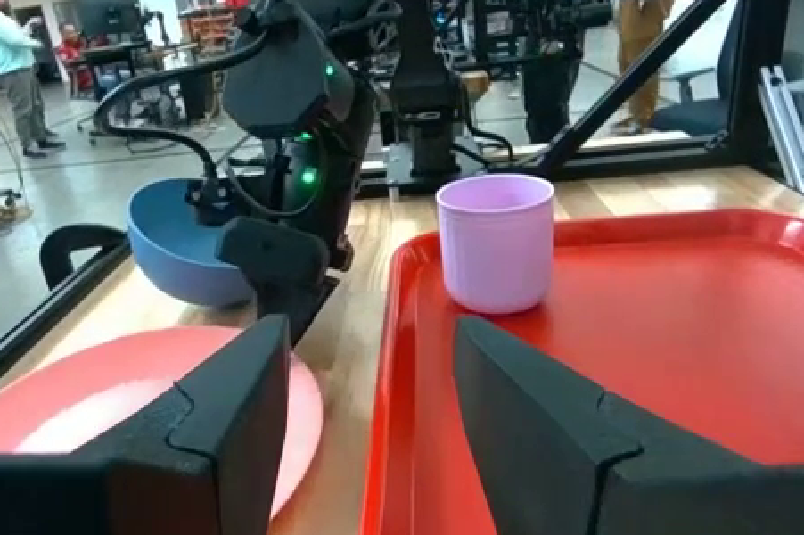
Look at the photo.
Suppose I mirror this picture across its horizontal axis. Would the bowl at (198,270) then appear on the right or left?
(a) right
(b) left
(b)
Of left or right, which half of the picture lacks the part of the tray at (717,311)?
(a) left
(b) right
(a)
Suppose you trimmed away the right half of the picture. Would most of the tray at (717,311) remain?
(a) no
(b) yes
(a)
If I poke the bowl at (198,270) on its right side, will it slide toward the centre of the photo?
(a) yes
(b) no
(b)
